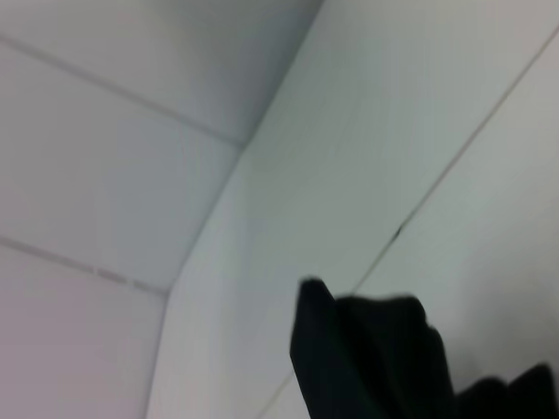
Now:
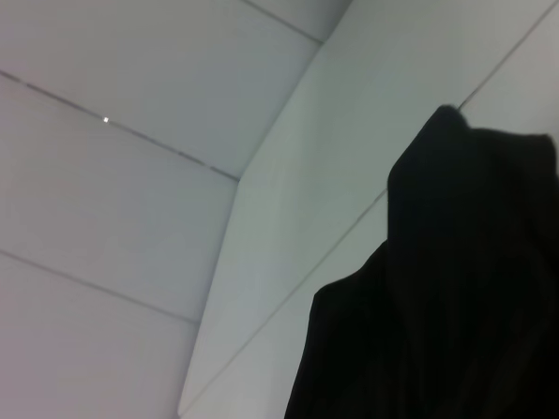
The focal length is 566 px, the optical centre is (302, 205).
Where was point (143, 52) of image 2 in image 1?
[52, 171]
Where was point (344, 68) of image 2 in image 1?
[270, 176]
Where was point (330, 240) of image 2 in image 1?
[274, 377]
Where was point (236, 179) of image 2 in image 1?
[165, 293]
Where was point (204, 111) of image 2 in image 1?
[125, 225]
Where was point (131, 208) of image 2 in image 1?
[46, 342]
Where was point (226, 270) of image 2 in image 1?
[159, 403]
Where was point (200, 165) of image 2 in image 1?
[123, 282]
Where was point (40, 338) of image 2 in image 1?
out of view
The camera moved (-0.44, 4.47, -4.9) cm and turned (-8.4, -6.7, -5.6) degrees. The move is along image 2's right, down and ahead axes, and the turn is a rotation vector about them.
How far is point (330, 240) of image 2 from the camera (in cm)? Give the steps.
In image 1: (274, 377)
Lens distortion: small
With the camera's turn undone = (274, 377) rotated by (8.4, 6.7, 5.6) degrees = (328, 289)
Shift in y = 289 - 240 = 49 px
Pixels from centre = 289 - 205 = 84 px
Depth = (focal length × move down - pixels from centre × move ahead) / shift = (566 × 4.47 - 84 × (-4.9)) / 49 = (2530.02 - (-411.6)) / 49 = 2941.62 / 49 = 60.0 cm
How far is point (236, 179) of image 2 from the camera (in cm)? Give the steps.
In image 1: (165, 293)
Lens distortion: small
With the camera's turn undone = (165, 293) rotated by (8.4, 6.7, 5.6) degrees = (231, 198)
Shift in y = 198 - 179 = 19 px
Pixels from centre = 198 - 205 = -7 px
Depth = (focal length × move down - pixels from centre × move ahead) / shift = (566 × 4.47 - (-7) × (-4.9)) / 19 = (2530.02 - 34.3) / 19 = 2495.72 / 19 = 131.4 cm
